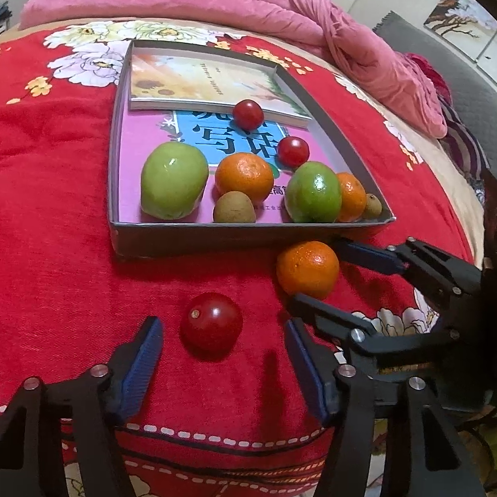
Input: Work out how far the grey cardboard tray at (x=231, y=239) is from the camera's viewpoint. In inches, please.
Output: 5.5 inches.
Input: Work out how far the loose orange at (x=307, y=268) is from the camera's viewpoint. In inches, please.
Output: 5.6 inches.
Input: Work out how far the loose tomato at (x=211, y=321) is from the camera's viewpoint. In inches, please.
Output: 4.6 inches.
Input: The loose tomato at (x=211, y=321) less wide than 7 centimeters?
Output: Yes.
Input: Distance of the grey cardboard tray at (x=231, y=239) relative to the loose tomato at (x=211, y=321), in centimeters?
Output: 4.7 centimeters.
